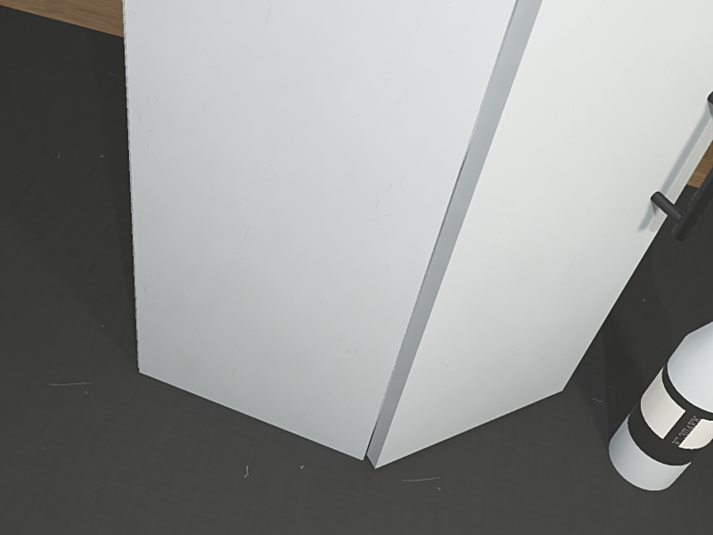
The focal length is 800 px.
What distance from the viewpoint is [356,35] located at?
0.399 meters

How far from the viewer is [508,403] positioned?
68.1cm

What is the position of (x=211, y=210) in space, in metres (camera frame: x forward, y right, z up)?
(0.514, -0.093, 0.036)

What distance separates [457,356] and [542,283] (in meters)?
0.078

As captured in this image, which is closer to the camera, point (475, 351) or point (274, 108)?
point (274, 108)

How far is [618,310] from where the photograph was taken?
0.814m

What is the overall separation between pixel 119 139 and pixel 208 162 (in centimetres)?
42.3

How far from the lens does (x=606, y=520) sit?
25.33 inches

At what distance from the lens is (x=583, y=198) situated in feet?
1.625

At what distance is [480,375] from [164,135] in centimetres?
29.5

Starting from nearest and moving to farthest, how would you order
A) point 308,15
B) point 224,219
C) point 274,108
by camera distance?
1. point 308,15
2. point 274,108
3. point 224,219

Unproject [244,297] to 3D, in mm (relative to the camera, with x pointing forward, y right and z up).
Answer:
(559, -78, -21)

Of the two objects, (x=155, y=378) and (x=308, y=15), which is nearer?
(x=308, y=15)

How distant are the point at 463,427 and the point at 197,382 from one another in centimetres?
22.2

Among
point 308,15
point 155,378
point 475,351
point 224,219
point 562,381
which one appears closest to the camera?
point 308,15

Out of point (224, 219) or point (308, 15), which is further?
point (224, 219)

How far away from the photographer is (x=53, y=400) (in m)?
0.634

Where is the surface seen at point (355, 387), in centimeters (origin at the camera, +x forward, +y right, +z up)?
(58.5, -0.1, -8.8)

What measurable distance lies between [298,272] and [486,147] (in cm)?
16.7

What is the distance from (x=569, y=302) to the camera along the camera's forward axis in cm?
59.6

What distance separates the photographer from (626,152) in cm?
48.2

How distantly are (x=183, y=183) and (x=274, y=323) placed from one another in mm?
122

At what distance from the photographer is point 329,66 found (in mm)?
416
